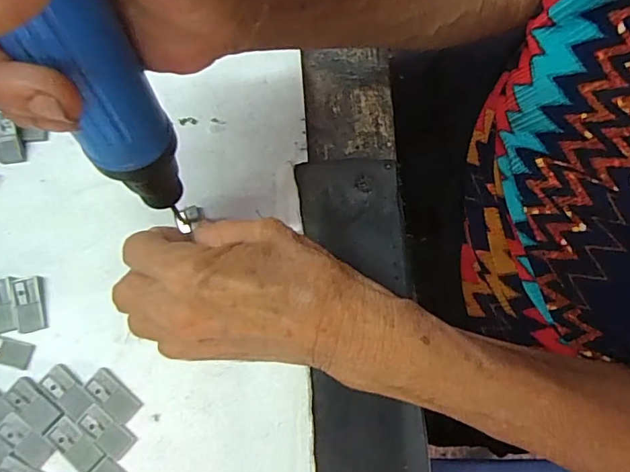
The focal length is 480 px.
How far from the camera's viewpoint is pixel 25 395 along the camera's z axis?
0.841 feet

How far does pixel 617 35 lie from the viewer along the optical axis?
0.693 feet

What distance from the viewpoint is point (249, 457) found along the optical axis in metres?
0.239

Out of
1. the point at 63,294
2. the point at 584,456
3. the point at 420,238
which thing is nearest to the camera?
the point at 584,456

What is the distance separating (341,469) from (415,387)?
5.5 cm

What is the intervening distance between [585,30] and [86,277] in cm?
28.8

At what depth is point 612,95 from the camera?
0.217 metres

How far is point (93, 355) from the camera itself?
0.854 ft

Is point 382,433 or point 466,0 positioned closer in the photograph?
point 382,433

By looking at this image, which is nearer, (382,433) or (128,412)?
(382,433)

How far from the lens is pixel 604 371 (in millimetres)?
213

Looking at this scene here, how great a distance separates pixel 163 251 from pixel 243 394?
0.286 feet

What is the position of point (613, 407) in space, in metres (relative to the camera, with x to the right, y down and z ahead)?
(0.131, 0.075, 0.198)

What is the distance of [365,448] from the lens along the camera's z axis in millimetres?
226

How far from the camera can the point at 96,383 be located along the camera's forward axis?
0.837ft

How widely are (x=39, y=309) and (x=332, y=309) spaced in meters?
0.166

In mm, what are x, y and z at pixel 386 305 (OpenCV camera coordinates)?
(31, 30, 203)

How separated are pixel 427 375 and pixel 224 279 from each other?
9.4 cm

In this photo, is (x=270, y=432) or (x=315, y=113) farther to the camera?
(x=315, y=113)

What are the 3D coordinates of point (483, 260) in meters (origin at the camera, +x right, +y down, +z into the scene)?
(0.118, 0.017, 0.326)

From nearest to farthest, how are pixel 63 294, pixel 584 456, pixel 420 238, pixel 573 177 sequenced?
pixel 584 456 < pixel 573 177 < pixel 63 294 < pixel 420 238

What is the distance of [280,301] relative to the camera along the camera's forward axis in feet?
0.656

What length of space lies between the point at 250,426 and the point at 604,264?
19.3 centimetres
